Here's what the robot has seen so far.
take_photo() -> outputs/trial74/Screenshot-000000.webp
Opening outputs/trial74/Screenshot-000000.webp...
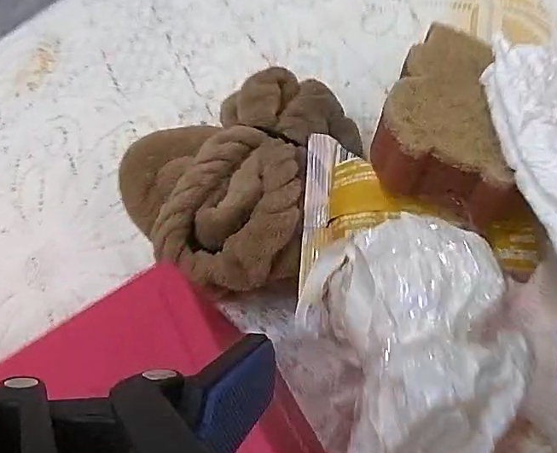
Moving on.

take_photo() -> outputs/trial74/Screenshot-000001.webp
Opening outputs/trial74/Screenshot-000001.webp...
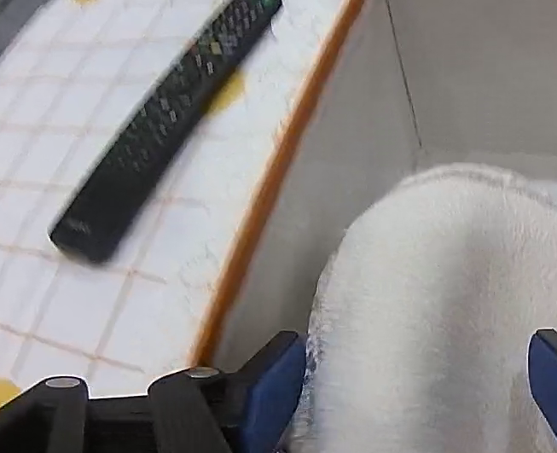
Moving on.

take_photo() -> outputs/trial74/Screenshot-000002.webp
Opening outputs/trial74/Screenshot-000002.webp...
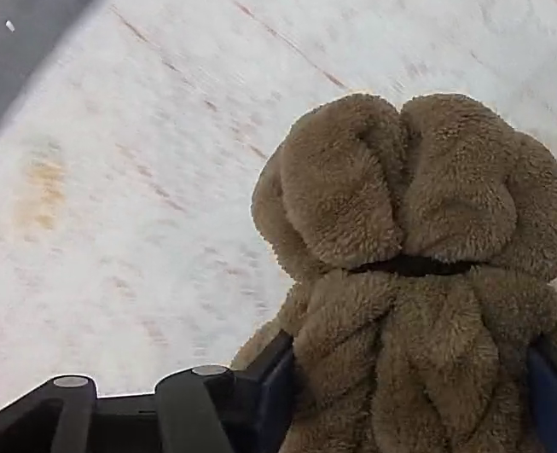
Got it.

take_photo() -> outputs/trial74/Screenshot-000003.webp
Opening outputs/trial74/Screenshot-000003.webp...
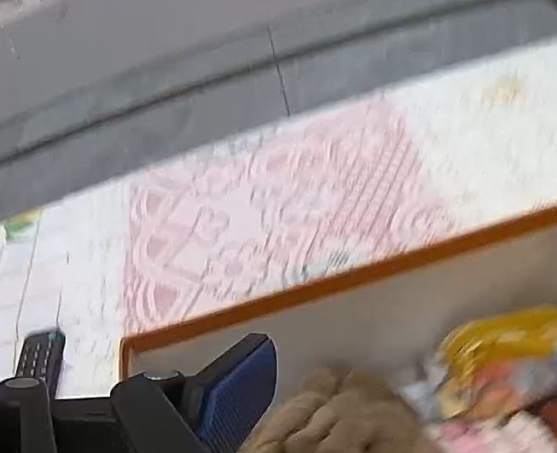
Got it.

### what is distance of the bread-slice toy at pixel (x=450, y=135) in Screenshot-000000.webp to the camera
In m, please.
About 0.266 m.

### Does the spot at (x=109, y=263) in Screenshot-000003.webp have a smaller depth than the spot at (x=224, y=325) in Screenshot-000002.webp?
No.

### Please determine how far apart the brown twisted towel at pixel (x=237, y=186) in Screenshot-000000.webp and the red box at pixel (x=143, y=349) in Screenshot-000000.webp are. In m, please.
About 0.117 m.

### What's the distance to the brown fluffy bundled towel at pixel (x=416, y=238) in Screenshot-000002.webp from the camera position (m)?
About 0.123 m.

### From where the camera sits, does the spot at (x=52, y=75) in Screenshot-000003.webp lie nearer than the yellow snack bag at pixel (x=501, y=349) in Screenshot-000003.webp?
No.

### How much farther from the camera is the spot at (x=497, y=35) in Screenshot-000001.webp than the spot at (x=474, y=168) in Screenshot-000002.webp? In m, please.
0.126 m.

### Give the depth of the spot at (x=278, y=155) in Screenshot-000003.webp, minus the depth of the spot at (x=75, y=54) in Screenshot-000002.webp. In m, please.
0.264 m.

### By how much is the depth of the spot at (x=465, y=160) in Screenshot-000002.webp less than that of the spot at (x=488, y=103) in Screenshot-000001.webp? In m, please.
0.159 m.

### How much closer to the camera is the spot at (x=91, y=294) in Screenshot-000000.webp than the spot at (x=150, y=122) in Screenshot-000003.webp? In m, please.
1.188 m.

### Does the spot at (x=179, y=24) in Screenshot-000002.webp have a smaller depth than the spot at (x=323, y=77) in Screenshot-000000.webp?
Yes.

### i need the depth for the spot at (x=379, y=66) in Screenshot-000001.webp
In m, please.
About 0.255 m.

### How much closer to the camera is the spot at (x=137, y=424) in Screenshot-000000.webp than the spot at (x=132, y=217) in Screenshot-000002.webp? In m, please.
0.230 m.

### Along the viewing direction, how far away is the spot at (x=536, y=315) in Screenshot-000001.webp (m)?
About 0.163 m.

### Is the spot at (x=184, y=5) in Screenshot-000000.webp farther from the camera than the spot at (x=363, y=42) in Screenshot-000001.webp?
Yes.

